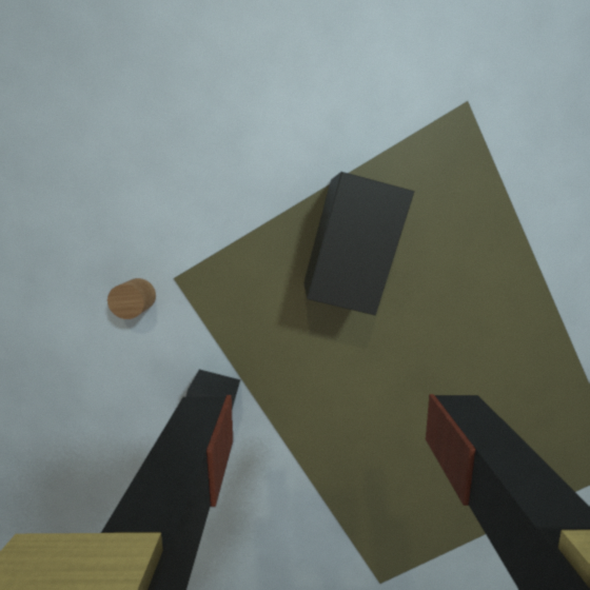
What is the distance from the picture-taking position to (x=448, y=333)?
0.298 m

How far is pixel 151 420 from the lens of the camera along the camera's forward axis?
1.027 feet

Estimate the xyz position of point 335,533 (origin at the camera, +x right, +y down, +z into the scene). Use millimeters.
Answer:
(39, 228, 343)

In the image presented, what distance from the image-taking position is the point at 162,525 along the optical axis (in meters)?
0.060

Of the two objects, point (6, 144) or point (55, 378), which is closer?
point (6, 144)

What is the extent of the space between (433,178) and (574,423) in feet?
0.830

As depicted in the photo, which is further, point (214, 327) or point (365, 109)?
point (214, 327)

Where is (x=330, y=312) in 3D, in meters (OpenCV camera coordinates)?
(0.029, 0.014, 0.292)

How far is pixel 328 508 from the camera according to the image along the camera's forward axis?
13.26 inches

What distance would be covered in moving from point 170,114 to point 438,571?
0.477 m

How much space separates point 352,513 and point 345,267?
0.818 feet

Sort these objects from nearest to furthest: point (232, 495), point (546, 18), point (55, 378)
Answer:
point (546, 18), point (55, 378), point (232, 495)

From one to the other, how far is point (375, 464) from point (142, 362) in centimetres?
22.4

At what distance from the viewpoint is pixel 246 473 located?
327 mm

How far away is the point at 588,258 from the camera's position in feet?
0.944

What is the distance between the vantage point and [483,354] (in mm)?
303

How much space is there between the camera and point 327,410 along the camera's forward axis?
312 mm
